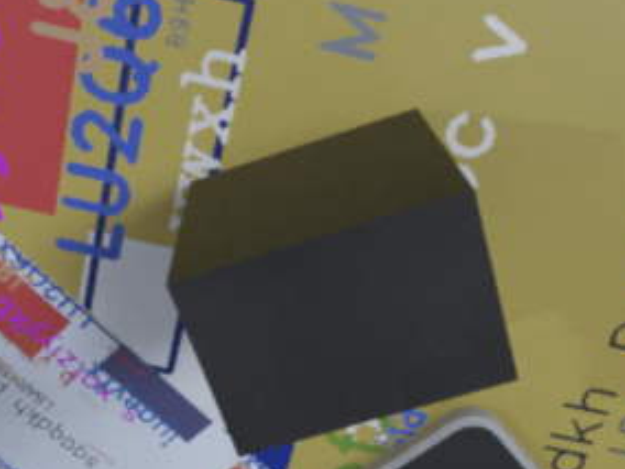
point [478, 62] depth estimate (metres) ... 0.204
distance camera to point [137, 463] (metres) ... 0.238
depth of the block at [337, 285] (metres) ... 0.155
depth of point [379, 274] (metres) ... 0.155
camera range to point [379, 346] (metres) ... 0.160
